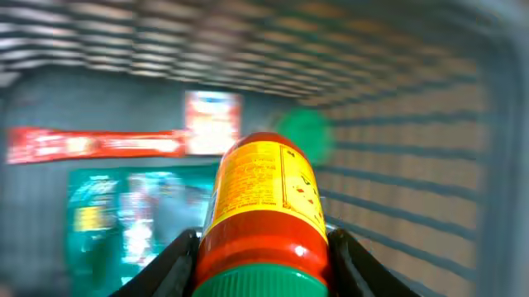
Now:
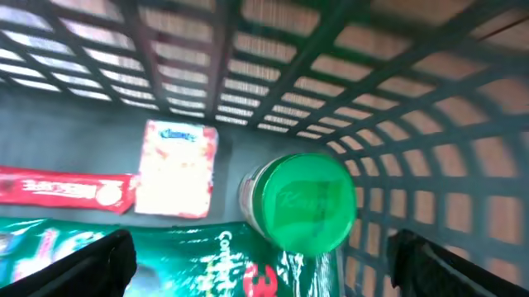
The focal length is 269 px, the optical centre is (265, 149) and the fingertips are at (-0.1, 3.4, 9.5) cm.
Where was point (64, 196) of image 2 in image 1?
[135, 149]
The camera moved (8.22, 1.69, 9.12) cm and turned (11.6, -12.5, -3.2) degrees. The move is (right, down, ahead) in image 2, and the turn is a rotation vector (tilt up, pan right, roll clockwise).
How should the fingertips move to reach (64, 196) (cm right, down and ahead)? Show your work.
In image 1: (135, 149)
Lens distortion: small
Without the rotation = (135, 149) rotated by (-11.6, 12.5, 3.2) degrees = (199, 197)
Disparity in x = 199 - 64 = 135 px
Pixels from centre = 199 - 265 = -66 px
Depth = (focal length * move right - pixels from centre * move ahead) / disparity = (269 * 8.22 - (-66) * 9.12) / 135 = (2211.18 - (-601.92)) / 135 = 2813.1 / 135 = 20.8 cm
Right of the camera: about -15.8 cm
Down from the camera: about 3.7 cm
Offset = (right, down, depth) - fingertips = (-15.8, 3.7, 20.8) - (-0.1, 3.4, 9.5) = (-15.7, 0.3, 11.3) cm
Between the fingers? no
